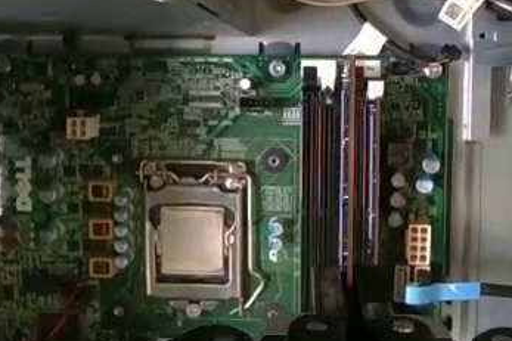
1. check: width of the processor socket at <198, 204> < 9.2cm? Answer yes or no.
yes
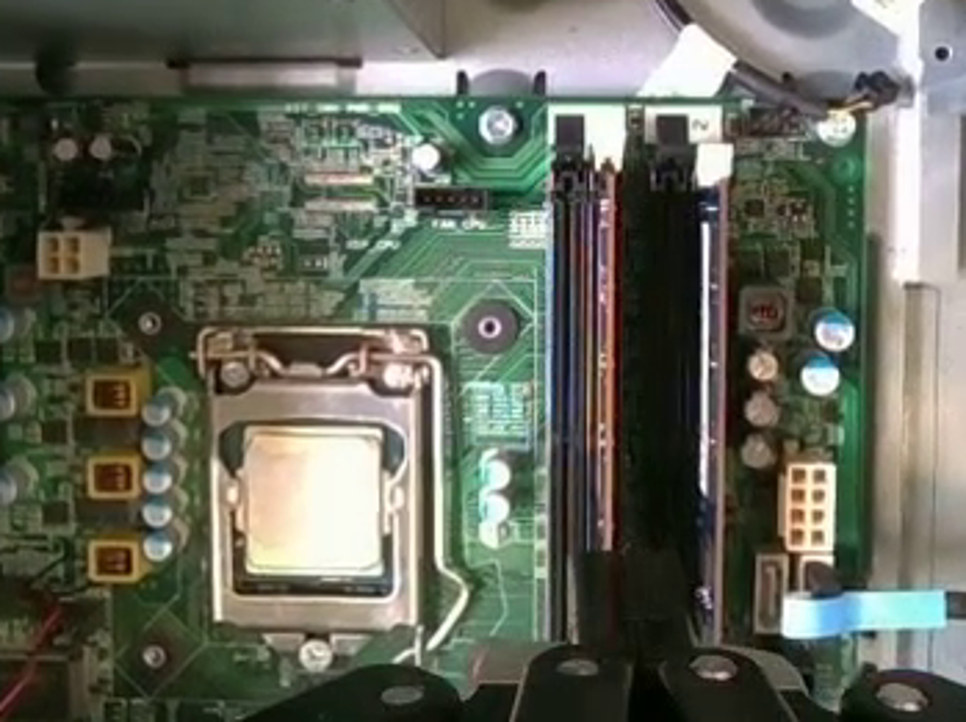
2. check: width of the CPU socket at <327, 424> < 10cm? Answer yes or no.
yes
